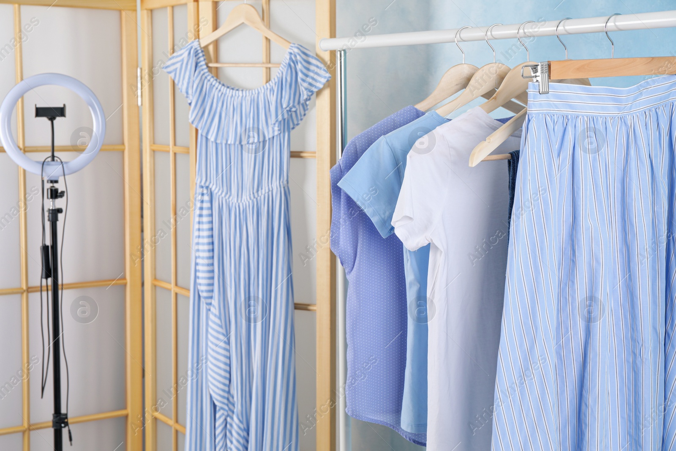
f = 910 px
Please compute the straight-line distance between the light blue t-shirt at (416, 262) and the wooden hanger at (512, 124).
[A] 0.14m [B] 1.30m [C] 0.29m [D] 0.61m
C
